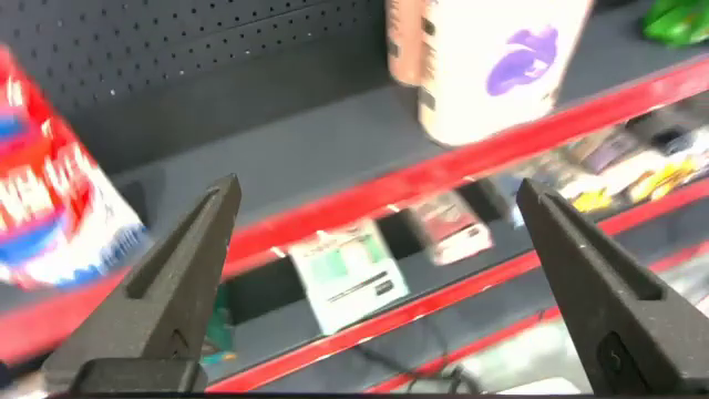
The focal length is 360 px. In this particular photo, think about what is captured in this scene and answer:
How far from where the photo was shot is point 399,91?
46.3cm

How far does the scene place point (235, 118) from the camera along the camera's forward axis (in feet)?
1.509

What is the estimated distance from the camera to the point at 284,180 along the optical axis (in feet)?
1.277

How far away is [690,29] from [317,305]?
2.191 feet

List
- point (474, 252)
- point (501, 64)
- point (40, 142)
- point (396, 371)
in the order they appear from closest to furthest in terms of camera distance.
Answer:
point (40, 142) < point (501, 64) < point (474, 252) < point (396, 371)

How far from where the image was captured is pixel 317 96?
47.0 centimetres

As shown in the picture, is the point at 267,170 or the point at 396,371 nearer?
the point at 267,170

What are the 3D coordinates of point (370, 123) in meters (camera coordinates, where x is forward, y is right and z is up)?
(0.431, 0.017, 0.101)

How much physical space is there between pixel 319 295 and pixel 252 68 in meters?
0.398

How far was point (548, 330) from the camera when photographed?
1081 mm

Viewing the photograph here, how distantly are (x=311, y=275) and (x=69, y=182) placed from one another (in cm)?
43.0

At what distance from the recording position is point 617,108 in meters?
0.435

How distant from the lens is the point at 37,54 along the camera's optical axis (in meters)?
0.453

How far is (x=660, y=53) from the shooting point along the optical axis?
1.500ft

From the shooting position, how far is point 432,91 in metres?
0.350

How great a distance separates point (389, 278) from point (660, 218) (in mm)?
1027

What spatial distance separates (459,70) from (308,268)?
1.503 ft

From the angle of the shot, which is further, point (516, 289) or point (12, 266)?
point (516, 289)

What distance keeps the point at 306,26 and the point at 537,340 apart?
3.440 feet

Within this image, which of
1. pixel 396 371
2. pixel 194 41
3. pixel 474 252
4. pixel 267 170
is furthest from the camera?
pixel 396 371

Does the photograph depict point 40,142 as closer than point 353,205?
Yes

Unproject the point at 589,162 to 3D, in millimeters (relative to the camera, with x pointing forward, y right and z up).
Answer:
(842, 545, 107)

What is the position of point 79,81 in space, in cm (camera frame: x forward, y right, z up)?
(48.3, -37.5, 17.2)
